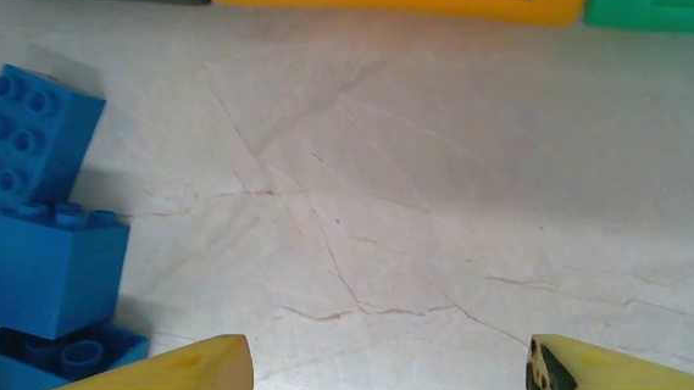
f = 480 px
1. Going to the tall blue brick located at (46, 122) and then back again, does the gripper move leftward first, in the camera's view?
yes
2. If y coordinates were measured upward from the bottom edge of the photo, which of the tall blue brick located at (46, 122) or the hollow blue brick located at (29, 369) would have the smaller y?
the hollow blue brick
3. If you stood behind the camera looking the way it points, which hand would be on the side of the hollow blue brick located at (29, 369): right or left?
left
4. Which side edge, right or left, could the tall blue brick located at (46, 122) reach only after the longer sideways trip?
right
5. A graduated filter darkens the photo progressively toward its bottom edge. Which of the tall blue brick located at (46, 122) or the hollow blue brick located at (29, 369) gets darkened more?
the hollow blue brick
